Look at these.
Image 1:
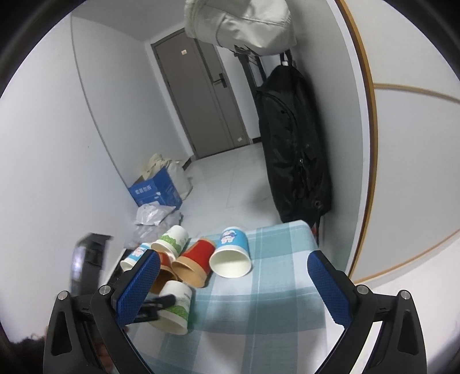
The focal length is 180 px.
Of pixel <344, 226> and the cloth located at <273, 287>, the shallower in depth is the cloth located at <273, 287>.
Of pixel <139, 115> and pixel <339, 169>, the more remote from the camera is pixel <139, 115>.
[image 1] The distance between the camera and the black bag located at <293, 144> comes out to 34.8 cm.
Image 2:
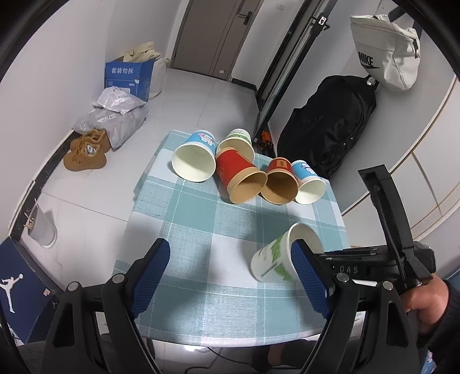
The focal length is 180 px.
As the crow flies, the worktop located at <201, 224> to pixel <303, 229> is 14.1 cm.
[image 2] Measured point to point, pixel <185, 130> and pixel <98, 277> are 96.0 cm apart.
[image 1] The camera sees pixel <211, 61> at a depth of 173.6 cm.
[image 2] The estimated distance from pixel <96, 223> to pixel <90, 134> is 47.3 cm.
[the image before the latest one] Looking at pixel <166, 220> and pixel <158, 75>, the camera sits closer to pixel <166, 220>.
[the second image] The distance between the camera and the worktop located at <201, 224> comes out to 25.5 cm.
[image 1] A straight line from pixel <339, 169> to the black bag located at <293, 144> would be 11.8 cm long.
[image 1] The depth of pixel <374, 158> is 21.4 cm.
